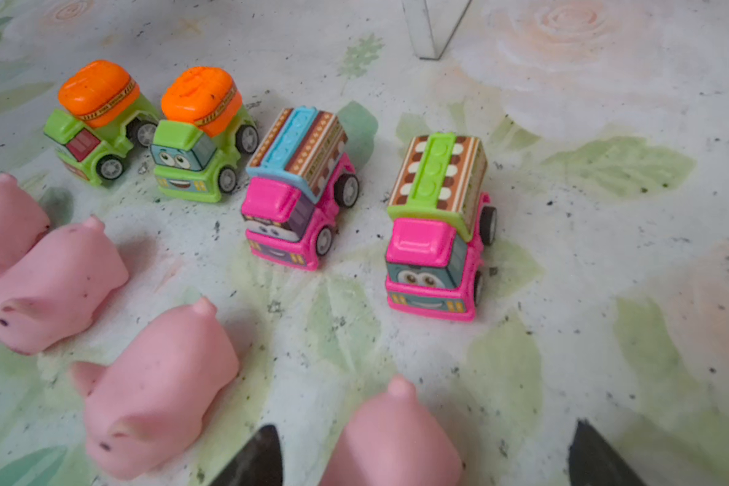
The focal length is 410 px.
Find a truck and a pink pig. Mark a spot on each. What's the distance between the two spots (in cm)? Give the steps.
Truck: pixel (443, 215), depth: about 11.9 cm
Pink pig: pixel (148, 394), depth: about 11.6 cm
Gap across the image: about 9.6 cm
Depth gap = 11.9 - 11.6 = 0.3 cm
Total distance = sqrt(gap across the image^2 + depth gap^2) = sqrt(9.6^2 + 0.3^2) = 9.6 cm
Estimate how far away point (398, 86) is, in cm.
20.6
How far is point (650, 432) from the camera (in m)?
0.11
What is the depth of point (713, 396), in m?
0.11
